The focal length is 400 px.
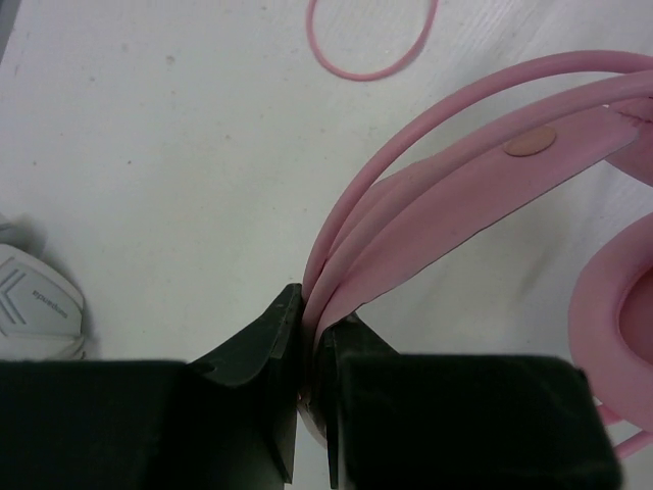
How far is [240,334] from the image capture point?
0.098m

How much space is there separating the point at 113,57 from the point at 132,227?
0.493 feet

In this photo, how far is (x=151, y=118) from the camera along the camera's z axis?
349 mm

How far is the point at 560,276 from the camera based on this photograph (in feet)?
0.965

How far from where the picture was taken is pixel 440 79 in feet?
0.956

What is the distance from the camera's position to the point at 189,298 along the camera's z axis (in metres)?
0.371

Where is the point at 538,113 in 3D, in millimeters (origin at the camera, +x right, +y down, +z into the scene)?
(45, -30, 86)

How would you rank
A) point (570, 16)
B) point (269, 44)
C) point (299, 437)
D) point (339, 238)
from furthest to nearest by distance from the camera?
point (299, 437) > point (269, 44) > point (570, 16) > point (339, 238)

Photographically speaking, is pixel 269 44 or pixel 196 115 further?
pixel 196 115

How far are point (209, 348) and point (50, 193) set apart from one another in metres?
0.219

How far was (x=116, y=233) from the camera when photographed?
0.377 metres

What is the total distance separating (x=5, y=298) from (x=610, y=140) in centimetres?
40.9

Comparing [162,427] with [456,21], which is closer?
[162,427]

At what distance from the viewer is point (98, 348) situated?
1.330ft

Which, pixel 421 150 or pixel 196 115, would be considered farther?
pixel 196 115

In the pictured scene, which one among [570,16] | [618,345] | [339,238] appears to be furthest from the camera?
[570,16]

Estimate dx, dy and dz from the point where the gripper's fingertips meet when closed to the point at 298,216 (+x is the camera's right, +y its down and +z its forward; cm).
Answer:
(-2.0, -4.4, 18.4)

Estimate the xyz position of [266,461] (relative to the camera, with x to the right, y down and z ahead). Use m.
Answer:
(-0.011, 0.038, 0.071)

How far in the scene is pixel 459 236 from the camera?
0.319ft

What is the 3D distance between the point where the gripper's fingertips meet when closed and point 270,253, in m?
0.201

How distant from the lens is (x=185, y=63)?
334 millimetres

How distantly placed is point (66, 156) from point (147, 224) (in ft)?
0.344

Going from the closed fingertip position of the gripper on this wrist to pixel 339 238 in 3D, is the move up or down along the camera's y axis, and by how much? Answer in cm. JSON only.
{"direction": "up", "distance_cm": 2.0}

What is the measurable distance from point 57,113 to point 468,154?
416mm

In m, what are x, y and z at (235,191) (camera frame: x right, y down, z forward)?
(-0.081, -0.051, 0.343)

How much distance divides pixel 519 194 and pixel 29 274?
39.9 cm

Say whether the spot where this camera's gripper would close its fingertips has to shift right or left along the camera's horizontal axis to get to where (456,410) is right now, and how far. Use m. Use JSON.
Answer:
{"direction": "right", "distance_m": 0.016}
